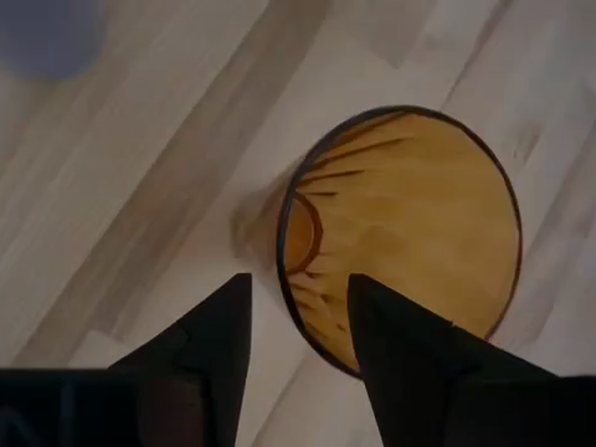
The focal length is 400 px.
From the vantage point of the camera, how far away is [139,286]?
0.251 metres

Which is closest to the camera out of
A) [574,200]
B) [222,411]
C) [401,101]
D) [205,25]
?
[222,411]

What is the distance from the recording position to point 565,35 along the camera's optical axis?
37.4 centimetres

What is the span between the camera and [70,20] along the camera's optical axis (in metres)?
0.159

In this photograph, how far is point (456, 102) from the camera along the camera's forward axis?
0.333 m

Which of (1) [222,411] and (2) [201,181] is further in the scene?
(2) [201,181]

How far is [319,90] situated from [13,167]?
0.656 ft

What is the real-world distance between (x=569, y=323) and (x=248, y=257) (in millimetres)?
299

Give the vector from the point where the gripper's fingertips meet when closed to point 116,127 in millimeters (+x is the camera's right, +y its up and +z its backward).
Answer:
(-98, 71, -95)

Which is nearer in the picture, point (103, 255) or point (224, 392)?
point (224, 392)

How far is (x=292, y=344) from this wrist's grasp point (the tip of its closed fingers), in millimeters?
188

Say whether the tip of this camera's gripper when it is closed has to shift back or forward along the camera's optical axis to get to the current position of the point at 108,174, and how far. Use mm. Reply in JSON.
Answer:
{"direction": "forward", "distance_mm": 94}

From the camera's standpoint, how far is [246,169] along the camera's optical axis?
274 mm

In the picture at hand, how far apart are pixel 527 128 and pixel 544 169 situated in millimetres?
39

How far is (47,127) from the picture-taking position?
194 mm

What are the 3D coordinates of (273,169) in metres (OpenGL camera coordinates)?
(-0.017, 0.038, -0.280)

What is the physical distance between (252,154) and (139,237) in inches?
3.68

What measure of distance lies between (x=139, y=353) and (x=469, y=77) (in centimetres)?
35.0

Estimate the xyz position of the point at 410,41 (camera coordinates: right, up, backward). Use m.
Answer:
(0.086, 0.141, -0.319)

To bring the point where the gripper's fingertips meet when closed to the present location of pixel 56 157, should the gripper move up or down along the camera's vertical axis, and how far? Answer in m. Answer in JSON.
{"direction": "up", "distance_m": 0.054}

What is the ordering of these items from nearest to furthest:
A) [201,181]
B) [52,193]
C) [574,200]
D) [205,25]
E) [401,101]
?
[52,193]
[205,25]
[201,181]
[401,101]
[574,200]

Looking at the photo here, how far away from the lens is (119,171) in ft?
0.675

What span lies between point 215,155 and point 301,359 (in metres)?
0.155

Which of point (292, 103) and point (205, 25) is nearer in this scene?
point (205, 25)

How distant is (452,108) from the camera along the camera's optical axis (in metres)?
0.332

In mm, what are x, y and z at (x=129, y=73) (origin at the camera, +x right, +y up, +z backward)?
(-90, 80, -207)

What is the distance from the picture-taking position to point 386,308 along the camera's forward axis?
0.084 metres
